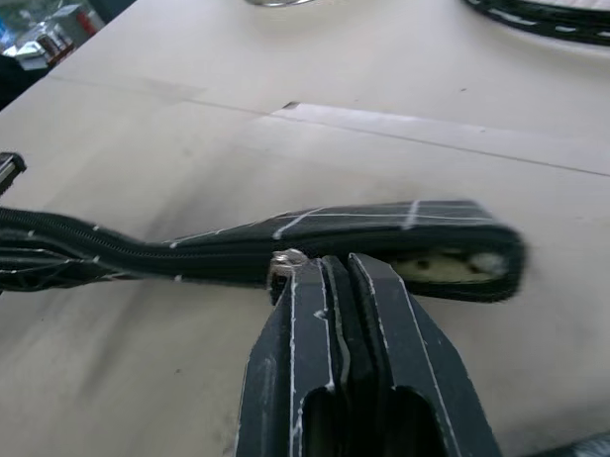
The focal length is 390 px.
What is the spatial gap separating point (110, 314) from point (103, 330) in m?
0.010

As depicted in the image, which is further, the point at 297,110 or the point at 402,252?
the point at 297,110

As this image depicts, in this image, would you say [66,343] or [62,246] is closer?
[62,246]

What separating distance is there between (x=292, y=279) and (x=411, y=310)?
2.3 centimetres

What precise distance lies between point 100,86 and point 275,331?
1.607 feet

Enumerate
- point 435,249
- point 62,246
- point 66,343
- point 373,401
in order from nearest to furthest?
1. point 373,401
2. point 435,249
3. point 62,246
4. point 66,343

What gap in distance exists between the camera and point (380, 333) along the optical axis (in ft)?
0.209

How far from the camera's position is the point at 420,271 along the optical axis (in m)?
0.105

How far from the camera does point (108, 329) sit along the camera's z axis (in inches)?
8.84

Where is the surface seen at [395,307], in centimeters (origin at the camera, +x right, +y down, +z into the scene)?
(1.6, 1.4, 6.8)

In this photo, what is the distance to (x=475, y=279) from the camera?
0.103 m

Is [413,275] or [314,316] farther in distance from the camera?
[413,275]

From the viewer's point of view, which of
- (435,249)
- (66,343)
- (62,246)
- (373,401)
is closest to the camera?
(373,401)

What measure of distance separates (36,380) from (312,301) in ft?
0.767

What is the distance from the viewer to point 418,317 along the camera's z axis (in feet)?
0.222

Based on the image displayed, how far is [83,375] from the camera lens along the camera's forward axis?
0.698ft

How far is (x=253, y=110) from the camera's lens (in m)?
0.310

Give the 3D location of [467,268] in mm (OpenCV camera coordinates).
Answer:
(42, 10, 102)

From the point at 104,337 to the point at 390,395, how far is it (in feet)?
0.698

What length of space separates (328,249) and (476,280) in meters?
0.040

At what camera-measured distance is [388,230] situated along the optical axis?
0.102 m

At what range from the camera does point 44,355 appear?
0.232m

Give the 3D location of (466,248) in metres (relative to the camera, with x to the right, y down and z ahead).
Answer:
(0.041, 0.005, 0.099)
